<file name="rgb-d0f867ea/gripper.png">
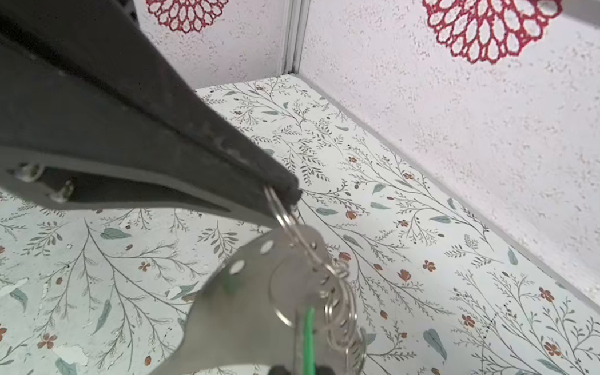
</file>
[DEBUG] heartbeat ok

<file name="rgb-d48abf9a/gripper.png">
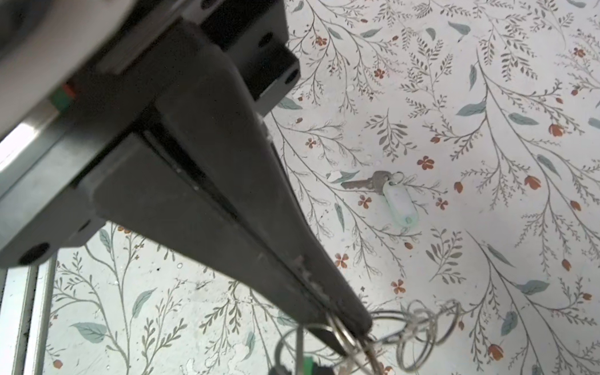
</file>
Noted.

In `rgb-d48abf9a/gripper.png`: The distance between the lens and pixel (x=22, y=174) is 3.5 in.
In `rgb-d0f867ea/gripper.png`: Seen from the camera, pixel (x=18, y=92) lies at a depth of 2.9 in.
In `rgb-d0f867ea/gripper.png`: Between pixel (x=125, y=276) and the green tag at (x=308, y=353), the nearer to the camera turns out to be the green tag at (x=308, y=353).
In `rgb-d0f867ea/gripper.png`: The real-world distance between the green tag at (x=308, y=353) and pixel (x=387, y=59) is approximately 26.3 in.
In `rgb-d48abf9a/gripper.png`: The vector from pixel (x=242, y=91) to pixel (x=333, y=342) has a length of 2.7 in.
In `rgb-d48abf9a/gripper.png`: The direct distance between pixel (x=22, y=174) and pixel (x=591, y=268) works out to 16.5 in.
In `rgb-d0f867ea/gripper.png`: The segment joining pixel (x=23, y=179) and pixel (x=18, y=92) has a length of 1.1 in.
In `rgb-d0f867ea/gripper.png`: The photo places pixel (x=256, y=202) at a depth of 3.9 in.
